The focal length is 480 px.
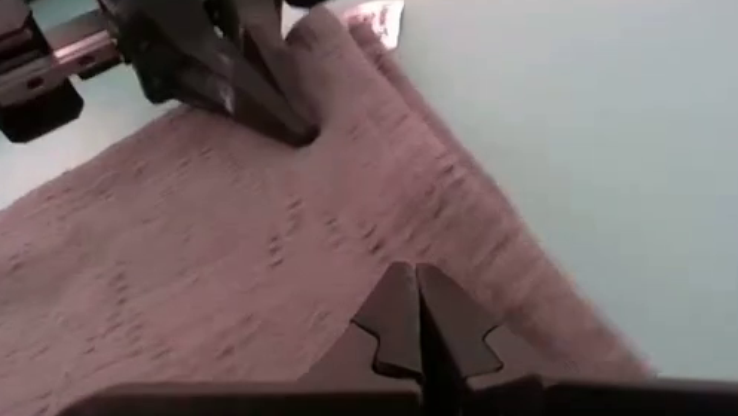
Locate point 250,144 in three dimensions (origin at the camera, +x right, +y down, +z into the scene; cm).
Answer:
(-4.8, -2.5, 19.2)

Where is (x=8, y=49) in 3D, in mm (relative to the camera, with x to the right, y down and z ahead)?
(-137, -60, 177)

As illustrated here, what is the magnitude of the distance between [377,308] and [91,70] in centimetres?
18.5

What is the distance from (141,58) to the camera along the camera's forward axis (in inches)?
7.52

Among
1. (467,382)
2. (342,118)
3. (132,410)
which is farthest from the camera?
(342,118)

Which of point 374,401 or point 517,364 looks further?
point 517,364

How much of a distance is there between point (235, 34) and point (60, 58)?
7.1 centimetres

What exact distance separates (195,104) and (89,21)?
52 millimetres

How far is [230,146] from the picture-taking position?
0.644 feet

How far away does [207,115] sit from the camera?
0.698 ft

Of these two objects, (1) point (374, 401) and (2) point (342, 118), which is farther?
(2) point (342, 118)

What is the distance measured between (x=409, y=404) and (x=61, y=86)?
8.54 inches

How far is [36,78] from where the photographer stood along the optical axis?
18.7cm

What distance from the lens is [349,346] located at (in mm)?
67

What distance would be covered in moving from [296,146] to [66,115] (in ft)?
0.35

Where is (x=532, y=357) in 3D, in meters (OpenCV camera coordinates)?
(0.022, 0.020, 0.065)

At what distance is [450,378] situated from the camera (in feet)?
0.23

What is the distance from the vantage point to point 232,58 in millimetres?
181

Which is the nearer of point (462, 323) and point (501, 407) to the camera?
point (501, 407)

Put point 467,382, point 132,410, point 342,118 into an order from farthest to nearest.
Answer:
point 342,118
point 467,382
point 132,410

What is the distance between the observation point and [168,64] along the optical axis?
0.621ft

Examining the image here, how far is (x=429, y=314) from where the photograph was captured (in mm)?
80
